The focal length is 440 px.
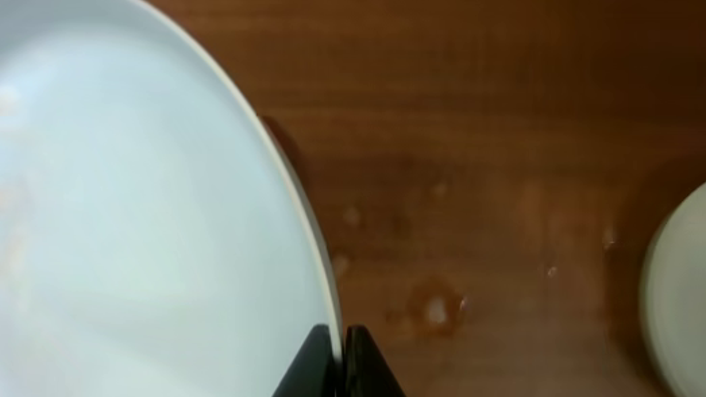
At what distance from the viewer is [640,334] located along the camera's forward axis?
0.287 metres

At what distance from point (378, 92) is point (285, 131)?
0.221ft

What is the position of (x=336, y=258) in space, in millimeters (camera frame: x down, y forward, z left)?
(37, 275, 10)

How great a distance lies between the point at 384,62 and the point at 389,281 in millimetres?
145

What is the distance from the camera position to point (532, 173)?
0.964 ft

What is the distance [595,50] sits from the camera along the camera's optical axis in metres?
0.310

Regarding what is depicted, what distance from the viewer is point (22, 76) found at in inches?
4.54

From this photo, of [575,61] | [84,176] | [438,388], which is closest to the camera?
[84,176]

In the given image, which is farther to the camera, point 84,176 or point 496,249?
point 496,249

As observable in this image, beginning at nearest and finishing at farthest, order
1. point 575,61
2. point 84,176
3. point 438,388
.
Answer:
point 84,176, point 438,388, point 575,61

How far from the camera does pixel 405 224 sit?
0.282m

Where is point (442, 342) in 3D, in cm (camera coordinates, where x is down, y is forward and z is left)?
(8.9, 27.5, -5.5)

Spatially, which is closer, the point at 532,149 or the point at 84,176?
the point at 84,176

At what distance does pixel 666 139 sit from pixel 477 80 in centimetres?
13.8

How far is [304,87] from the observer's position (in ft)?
0.943

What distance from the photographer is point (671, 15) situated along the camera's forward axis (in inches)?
12.57

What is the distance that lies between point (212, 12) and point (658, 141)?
31.8 cm

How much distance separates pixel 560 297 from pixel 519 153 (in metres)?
0.097

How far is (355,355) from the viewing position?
77mm

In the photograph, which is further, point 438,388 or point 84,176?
point 438,388

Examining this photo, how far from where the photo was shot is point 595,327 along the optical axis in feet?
0.934

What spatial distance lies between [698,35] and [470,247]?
23.3 centimetres

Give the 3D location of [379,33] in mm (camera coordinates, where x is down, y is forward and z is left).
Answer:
(-113, 297, -18)
